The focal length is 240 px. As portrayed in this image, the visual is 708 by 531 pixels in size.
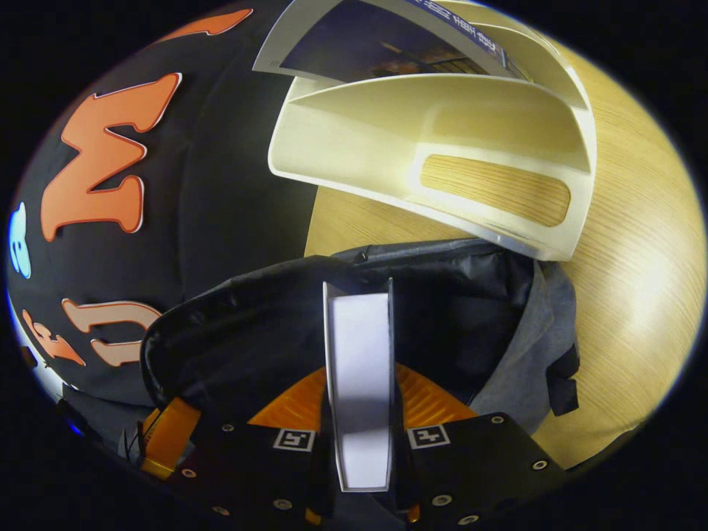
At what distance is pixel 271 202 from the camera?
52.2 centimetres

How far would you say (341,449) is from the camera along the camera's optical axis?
91 millimetres

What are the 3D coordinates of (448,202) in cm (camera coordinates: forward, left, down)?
(24.7, -10.8, -8.2)

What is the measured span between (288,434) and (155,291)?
574 millimetres

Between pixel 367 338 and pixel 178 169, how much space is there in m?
0.508

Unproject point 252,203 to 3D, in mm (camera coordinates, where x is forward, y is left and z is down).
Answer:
(494, 232, -162)

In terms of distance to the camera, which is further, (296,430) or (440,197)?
(440,197)

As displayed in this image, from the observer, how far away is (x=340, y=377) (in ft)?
0.334

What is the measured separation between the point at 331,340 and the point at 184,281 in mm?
526

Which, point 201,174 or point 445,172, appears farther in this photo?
point 201,174

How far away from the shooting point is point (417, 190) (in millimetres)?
276

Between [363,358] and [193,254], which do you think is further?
[193,254]

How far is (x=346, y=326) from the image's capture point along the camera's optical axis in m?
0.106

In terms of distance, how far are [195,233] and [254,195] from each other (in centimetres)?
16.6

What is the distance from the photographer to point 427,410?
3.15 inches

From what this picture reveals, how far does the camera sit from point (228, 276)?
529 millimetres

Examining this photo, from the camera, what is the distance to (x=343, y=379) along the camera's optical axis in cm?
10.1
